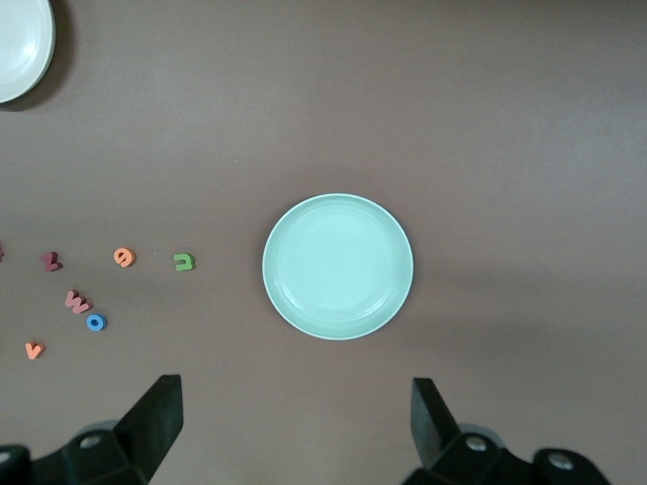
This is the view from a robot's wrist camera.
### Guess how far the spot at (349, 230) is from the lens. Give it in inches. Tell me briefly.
The depth of the spot at (349, 230) is 20.5in.

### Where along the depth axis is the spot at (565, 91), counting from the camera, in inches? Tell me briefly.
Looking through the camera, the spot at (565, 91) is about 19.0in away.

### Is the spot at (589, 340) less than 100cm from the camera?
Yes.

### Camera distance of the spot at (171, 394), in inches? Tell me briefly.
Relative to the camera, the spot at (171, 394) sits at a depth of 5.5in.

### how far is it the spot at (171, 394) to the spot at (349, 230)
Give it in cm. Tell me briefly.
Measured point to point, the spot at (171, 394) and the spot at (349, 230) are 39.9cm apart.

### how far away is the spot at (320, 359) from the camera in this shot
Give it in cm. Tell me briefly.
The camera sees the spot at (320, 359) at a depth of 56.6cm.

